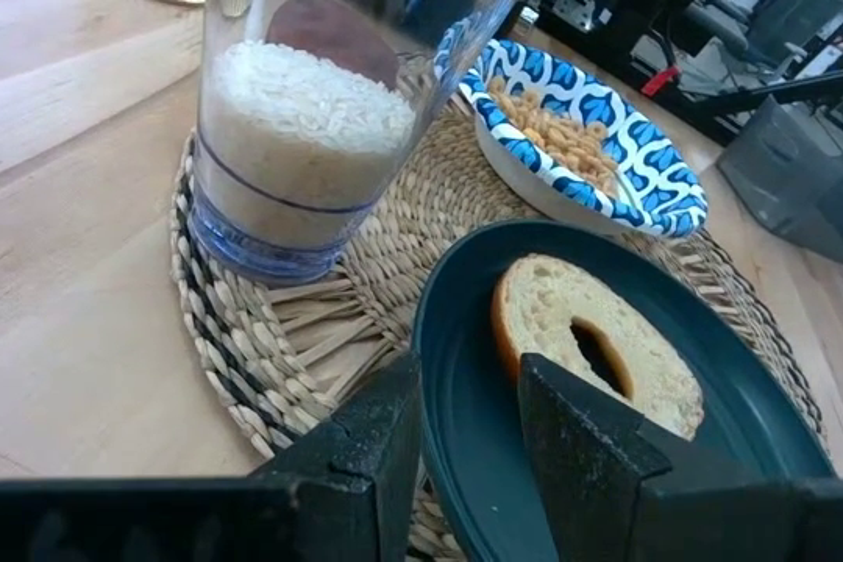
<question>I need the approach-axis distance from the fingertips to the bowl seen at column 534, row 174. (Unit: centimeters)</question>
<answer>17.4 cm</answer>
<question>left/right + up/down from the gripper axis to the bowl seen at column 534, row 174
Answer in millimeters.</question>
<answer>Right by 46 mm, then up by 20 mm</answer>
